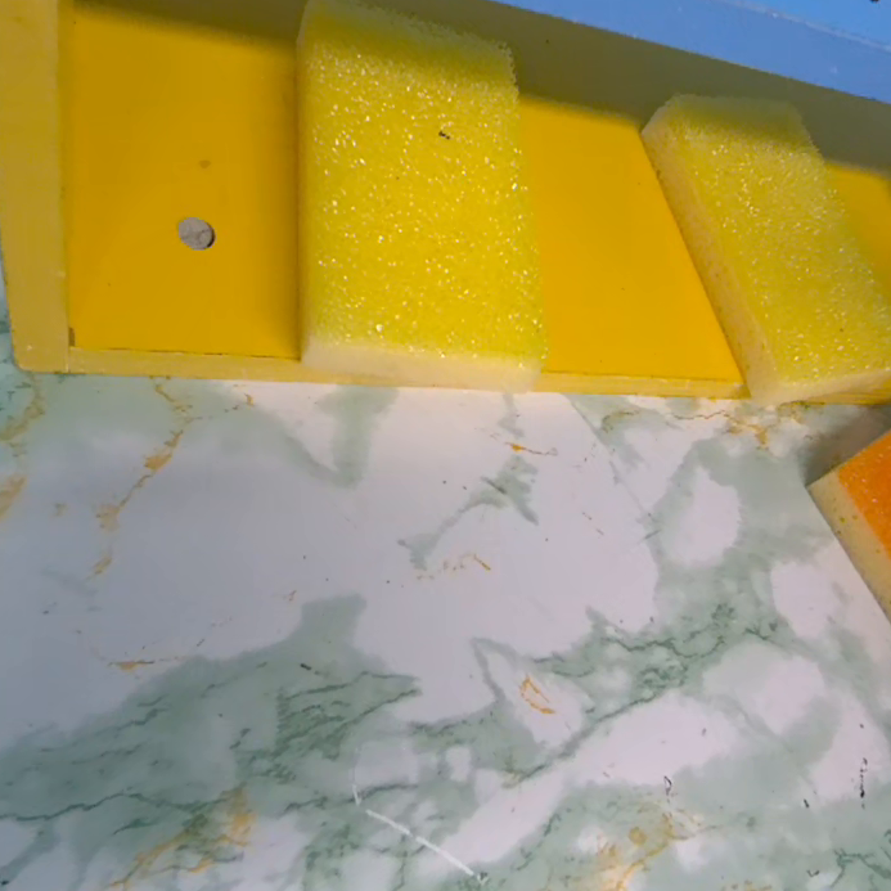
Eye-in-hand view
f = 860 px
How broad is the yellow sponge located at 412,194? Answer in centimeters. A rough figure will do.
7

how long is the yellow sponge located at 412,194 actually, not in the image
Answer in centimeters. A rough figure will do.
12

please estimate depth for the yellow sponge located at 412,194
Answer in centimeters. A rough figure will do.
26

